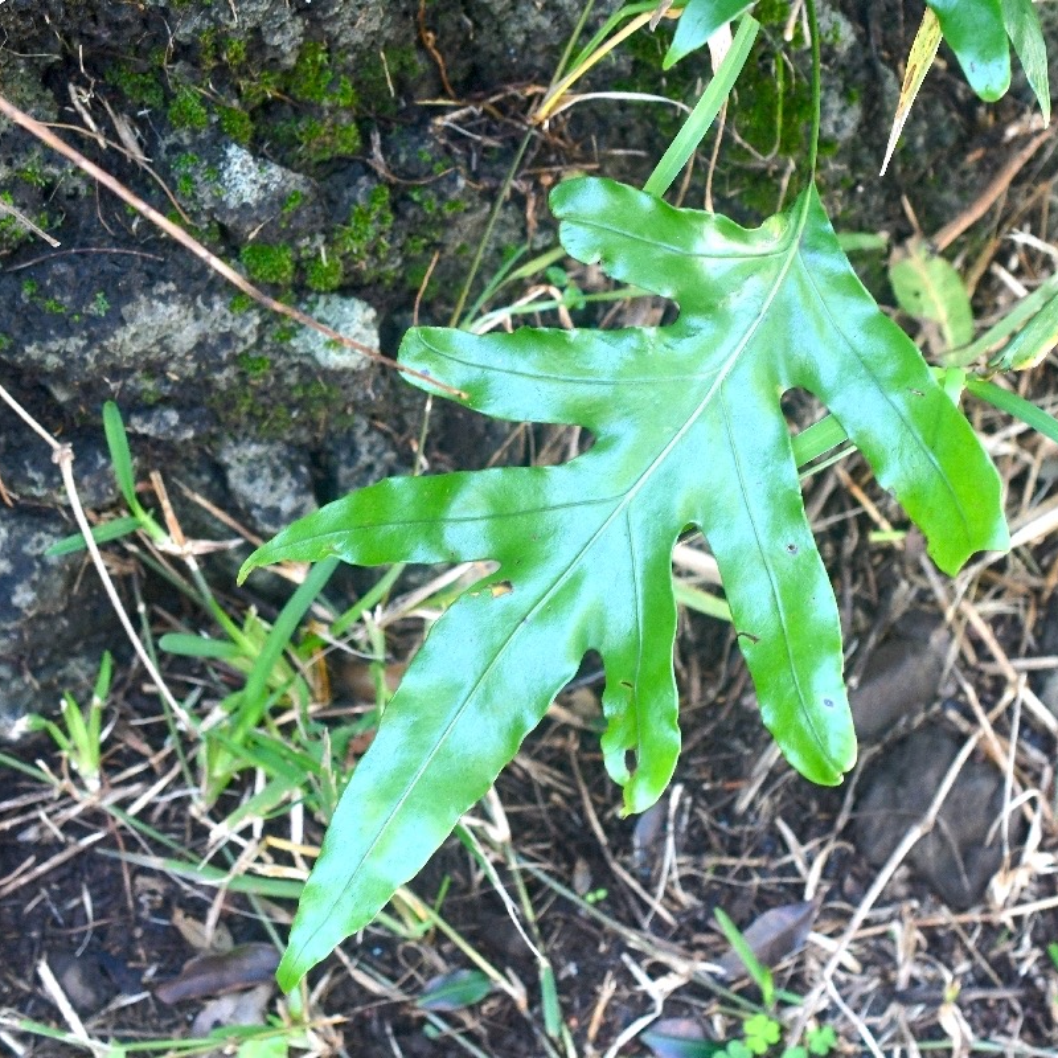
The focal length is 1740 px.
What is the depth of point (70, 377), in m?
0.662
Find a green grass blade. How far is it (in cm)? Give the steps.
Position in the image: (704, 110)
Endpoints: (653, 193), (755, 19)
Apparent size = sqrt((755 - 653)**2 + (193 - 19)**2) = 202 px
Real size ~ 7.3 cm
Distance from the camera = focal length * real size / apparent size = 1740 * 7.3 / 202 = 62.9 cm
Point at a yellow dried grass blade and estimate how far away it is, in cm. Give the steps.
Position in the image: (913, 77)
Endpoints: (881, 175), (931, 8)
Apparent size = sqrt((931 - 881)**2 + (175 - 8)**2) = 174 px
Real size ~ 6.2 cm
Distance from the camera = focal length * real size / apparent size = 1740 * 6.2 / 174 = 62.0 cm
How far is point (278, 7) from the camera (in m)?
0.621
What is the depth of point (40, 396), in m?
0.674
